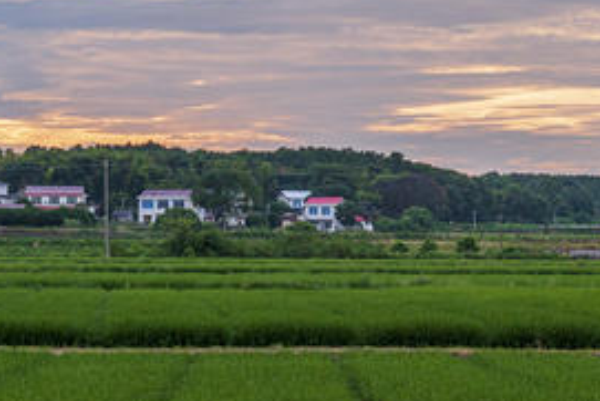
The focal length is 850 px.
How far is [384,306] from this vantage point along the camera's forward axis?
2061 centimetres

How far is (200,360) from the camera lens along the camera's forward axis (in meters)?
14.3

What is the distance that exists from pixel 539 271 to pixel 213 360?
29551mm

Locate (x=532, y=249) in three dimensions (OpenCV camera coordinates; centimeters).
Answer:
(1883, 401, 6727)

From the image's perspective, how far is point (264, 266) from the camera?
143ft

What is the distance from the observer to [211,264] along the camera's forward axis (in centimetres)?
4424

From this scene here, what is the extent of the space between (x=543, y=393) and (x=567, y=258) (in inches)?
2006

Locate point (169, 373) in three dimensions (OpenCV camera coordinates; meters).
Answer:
(-1.84, 2.50, 12.70)

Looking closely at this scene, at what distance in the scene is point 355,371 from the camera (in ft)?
41.6

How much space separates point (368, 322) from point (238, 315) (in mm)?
2873

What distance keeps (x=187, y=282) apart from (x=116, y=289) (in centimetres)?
358

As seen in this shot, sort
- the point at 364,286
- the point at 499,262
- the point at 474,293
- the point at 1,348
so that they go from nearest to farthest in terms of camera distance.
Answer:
the point at 1,348 → the point at 474,293 → the point at 364,286 → the point at 499,262

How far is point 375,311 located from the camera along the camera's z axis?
1969cm

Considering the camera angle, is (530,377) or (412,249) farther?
(412,249)

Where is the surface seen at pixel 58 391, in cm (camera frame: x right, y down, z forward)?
(-288, 233, 1092)

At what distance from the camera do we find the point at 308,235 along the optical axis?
199ft

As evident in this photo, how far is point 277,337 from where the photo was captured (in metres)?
18.1

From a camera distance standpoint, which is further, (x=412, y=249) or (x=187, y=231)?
(x=412, y=249)

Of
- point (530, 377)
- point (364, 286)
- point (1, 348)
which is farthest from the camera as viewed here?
point (364, 286)

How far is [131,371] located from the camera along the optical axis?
12906 mm

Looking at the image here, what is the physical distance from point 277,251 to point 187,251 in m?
6.38

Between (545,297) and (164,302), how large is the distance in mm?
9916

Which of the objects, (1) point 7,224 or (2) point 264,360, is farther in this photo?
(1) point 7,224
